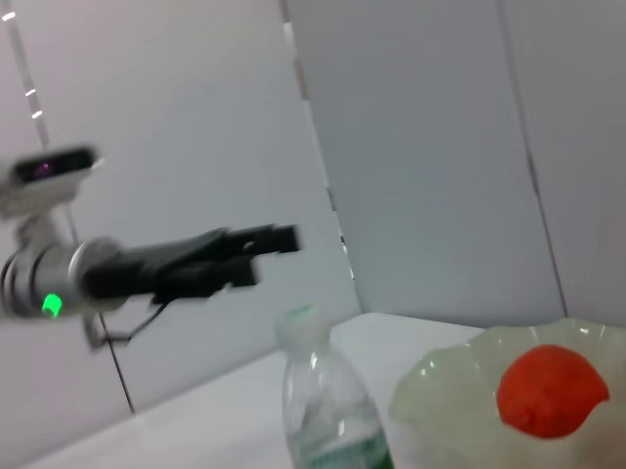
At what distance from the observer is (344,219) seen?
1.008 metres

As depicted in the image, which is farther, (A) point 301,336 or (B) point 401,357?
(B) point 401,357

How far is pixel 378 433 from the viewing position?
1.180 feet

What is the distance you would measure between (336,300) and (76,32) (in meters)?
0.569

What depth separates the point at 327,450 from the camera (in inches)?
13.76

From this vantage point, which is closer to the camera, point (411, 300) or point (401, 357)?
point (401, 357)

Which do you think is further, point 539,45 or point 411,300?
point 411,300

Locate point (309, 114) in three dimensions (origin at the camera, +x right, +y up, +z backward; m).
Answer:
(-0.017, 0.205, -1.000)

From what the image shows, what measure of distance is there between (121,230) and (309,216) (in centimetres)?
30.5

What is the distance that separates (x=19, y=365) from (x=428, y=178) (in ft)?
1.951

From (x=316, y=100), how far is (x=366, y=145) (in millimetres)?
136

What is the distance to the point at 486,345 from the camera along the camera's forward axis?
58.6 cm

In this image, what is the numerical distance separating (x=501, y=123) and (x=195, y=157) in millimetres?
453

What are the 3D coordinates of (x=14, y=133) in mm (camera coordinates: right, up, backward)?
(-400, 135, -784)

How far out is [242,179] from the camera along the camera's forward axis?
3.079ft

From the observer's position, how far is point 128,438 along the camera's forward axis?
75.2 cm

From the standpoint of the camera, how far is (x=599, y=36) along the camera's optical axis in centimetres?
56.1

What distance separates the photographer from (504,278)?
75.2cm

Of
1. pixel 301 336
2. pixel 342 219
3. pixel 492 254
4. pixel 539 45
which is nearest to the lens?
pixel 301 336

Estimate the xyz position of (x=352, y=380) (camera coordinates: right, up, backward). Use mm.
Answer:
(21, -90, -370)

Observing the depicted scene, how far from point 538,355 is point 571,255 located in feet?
0.726

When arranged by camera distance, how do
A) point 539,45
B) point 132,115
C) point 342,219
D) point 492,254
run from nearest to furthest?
point 539,45 → point 492,254 → point 132,115 → point 342,219

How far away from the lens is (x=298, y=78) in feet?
3.258
